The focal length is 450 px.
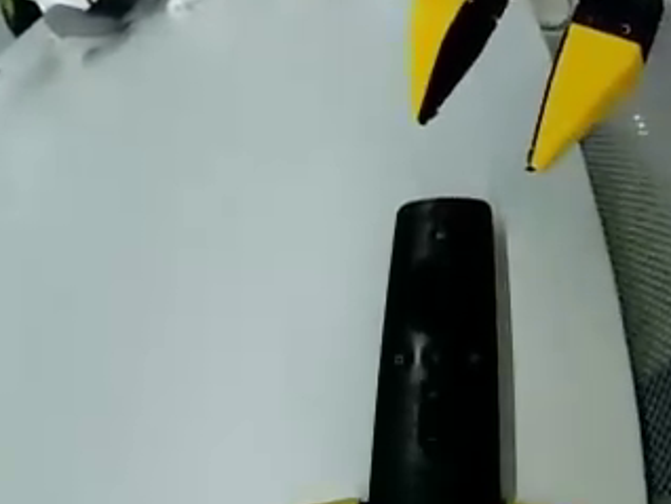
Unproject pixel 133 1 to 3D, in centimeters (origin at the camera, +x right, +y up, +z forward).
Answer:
(-28.0, 31.8, 47.2)

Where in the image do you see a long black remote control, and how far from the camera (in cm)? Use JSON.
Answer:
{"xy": [437, 372], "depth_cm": 11.9}

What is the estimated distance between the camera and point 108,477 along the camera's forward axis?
0.147 meters

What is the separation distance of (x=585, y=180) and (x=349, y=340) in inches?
5.03

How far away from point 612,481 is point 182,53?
0.417m

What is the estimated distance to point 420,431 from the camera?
111 mm

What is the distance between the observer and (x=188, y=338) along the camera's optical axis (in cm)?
17.5

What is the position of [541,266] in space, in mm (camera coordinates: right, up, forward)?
(78, -5, 158)

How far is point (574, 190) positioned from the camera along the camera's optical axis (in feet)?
0.578

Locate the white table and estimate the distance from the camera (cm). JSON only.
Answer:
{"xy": [125, 330], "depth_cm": 18.6}

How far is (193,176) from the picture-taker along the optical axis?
238mm

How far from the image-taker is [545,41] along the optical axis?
0.866 ft

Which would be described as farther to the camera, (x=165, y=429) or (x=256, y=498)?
(x=165, y=429)

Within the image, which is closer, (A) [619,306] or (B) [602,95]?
(B) [602,95]

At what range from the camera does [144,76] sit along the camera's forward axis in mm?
346

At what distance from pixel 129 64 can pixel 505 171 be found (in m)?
0.373

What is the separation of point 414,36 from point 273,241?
10.3 centimetres

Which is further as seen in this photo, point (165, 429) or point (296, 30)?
point (296, 30)

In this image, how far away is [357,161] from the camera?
21.4 centimetres
